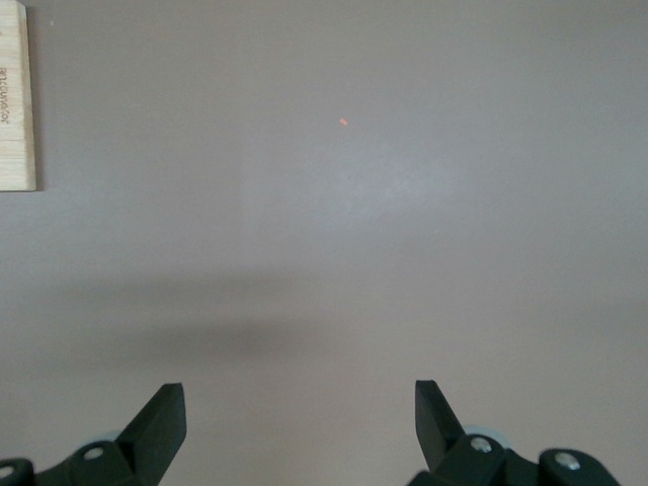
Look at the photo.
Which is further off, the point at (263, 221) or the point at (440, 420)? The point at (263, 221), it's more distant.
How far is the point at (20, 190) from where the picture was taken, in centimeters? Roughly 50.9 cm from the viewpoint.
Taking depth into account, what's the distance between the point at (368, 72) and the point at (28, 132), in centimeters? Somewhere around 45.4 cm.
How far apart, point to point, are the point at (473, 153) and the point at (263, 221), in centimeters? Close to 30.2 cm.
